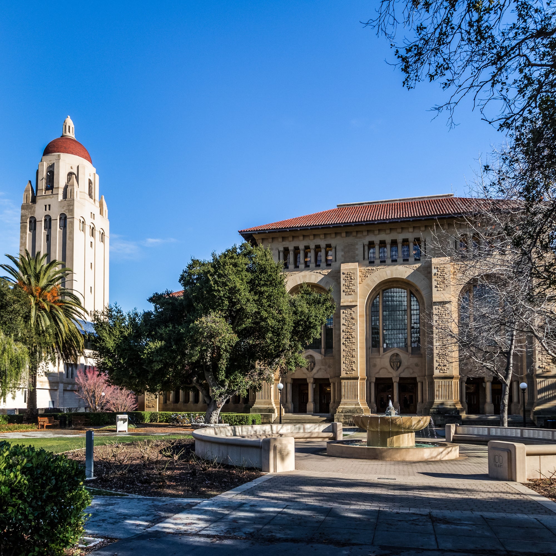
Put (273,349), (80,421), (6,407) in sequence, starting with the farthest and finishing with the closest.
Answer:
1. (6,407)
2. (80,421)
3. (273,349)

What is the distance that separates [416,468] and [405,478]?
249 centimetres

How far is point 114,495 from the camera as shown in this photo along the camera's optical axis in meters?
10.6

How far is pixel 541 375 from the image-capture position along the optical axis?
37969 millimetres

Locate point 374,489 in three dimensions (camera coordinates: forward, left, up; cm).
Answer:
(1134, -205, -452)

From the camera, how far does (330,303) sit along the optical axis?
35281 millimetres

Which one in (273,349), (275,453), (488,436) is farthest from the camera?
(273,349)

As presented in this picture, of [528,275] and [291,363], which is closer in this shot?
[528,275]

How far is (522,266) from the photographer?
14.4 m

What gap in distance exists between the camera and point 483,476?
13.7 metres

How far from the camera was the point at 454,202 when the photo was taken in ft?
146

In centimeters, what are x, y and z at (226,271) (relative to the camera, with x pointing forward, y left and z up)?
(3008, 294, 35)

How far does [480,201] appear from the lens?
1032 inches

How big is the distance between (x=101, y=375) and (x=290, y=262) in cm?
2568

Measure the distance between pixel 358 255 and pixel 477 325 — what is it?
21.5 metres

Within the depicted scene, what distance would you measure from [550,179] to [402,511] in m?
6.73

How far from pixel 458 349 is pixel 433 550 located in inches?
959

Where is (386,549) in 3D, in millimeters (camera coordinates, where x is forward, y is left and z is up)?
(6969, -1429, -3568)

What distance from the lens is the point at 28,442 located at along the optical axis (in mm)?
23469

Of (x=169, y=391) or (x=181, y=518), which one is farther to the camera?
(x=169, y=391)

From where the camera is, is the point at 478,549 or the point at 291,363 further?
the point at 291,363

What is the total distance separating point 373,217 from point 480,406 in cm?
1769

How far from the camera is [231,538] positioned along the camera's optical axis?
24.4 feet
